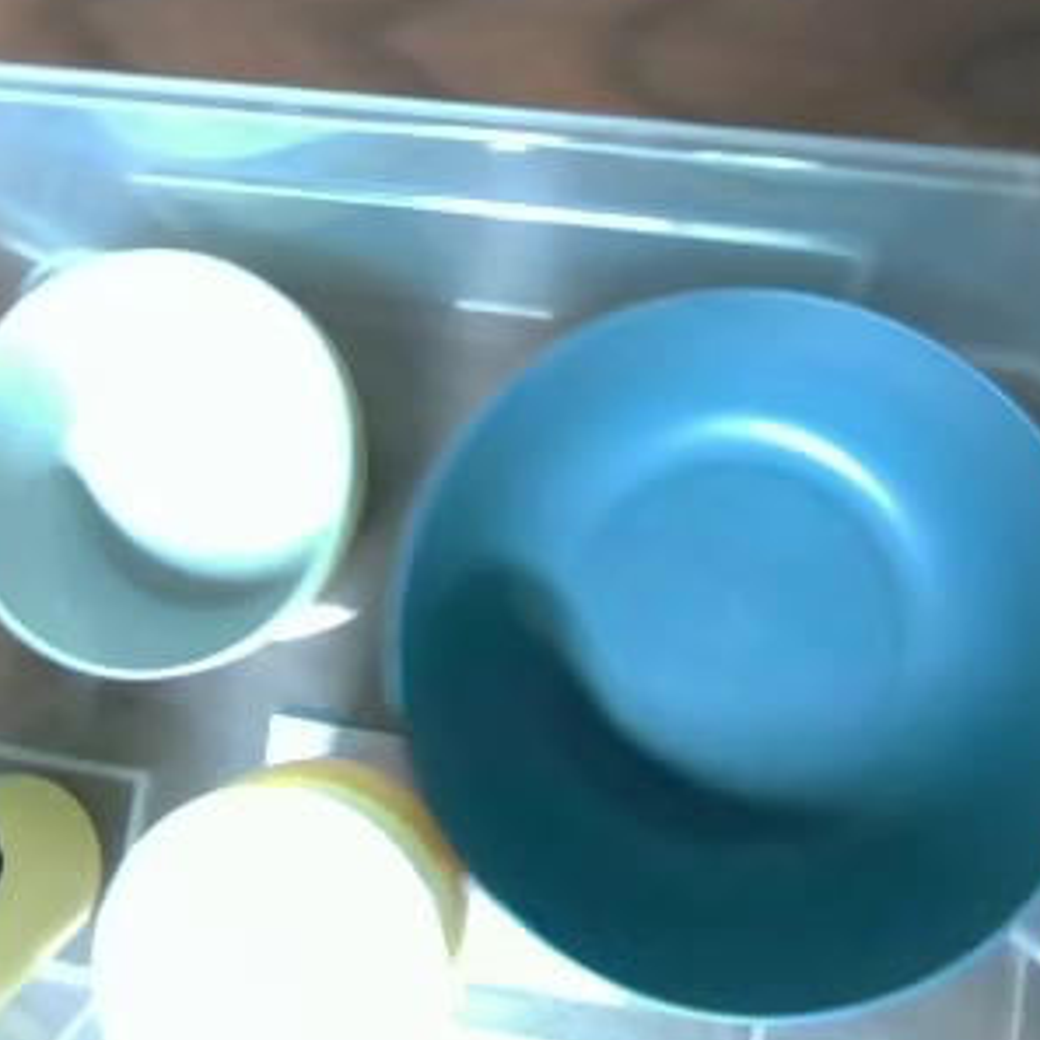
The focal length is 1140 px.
Question: The blue bowl seen at (761, 614) — how wide is it in reality?
Answer: roughly 16.8 cm

